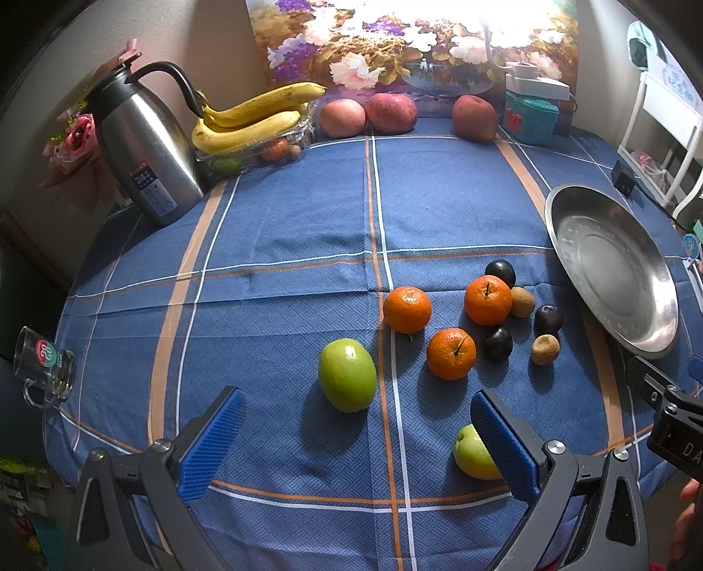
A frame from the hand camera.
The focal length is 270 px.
To get to the smaller green fruit @ [472, 454] in this view, which way must the big green fruit @ [346, 375] slide, left or right?
right

Is the big green fruit @ [346, 375] broader than 8.9 cm?
no

